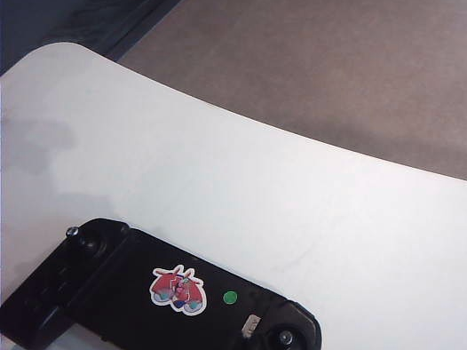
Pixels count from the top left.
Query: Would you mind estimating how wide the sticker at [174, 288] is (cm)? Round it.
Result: 3 cm
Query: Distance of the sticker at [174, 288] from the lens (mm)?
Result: 292 mm
